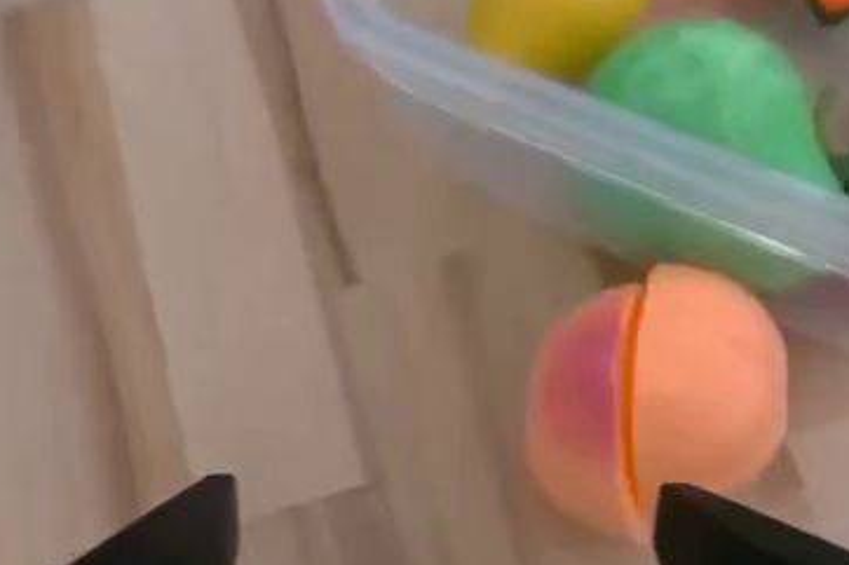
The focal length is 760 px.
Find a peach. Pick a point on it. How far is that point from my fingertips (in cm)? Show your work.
Where the fingertips would meet: at (442, 511), depth ≈ 10.9 cm
Peach: at (660, 376), depth ≈ 14.2 cm
Ahead = object depth - fingertip depth = 14.2 - 10.9 = 3.3 cm
Right of the fingertips ≈ 4.4 cm
Down from the fingertips ≈ -2.0 cm
Straight-line distance = sqrt(ahead^2 + right^2 + down^2) = sqrt(3.3^2 + 4.4^2 + (-2.0)^2) = 5.9 cm
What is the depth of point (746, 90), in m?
0.15
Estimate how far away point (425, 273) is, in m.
0.20
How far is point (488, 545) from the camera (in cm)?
17.7
